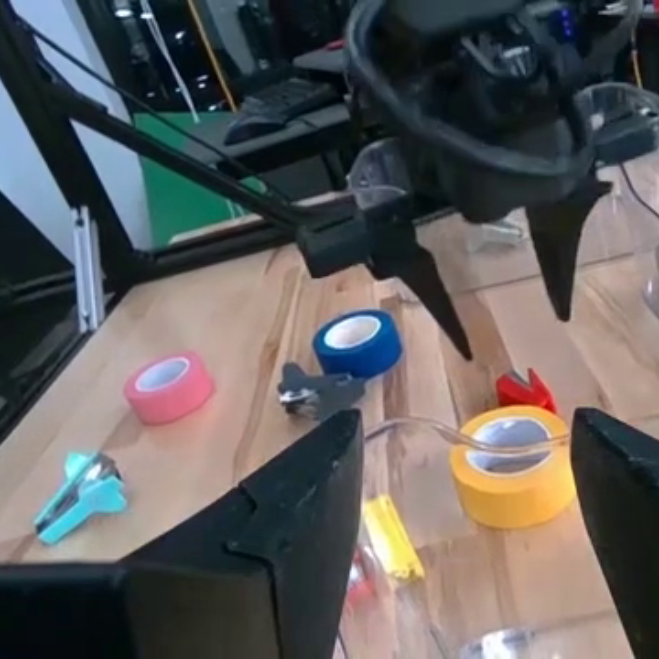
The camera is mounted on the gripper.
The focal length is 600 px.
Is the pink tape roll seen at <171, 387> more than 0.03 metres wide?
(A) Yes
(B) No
A
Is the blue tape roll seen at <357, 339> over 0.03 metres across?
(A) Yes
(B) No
A
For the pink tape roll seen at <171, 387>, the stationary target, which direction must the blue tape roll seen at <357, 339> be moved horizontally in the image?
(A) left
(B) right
A
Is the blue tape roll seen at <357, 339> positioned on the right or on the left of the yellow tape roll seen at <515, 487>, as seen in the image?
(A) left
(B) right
A
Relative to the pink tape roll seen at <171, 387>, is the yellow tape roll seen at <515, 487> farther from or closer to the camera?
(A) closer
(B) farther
A
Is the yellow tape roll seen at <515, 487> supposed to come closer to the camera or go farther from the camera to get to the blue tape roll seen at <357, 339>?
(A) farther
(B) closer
A
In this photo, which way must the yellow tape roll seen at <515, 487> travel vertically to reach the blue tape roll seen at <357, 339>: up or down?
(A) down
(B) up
B
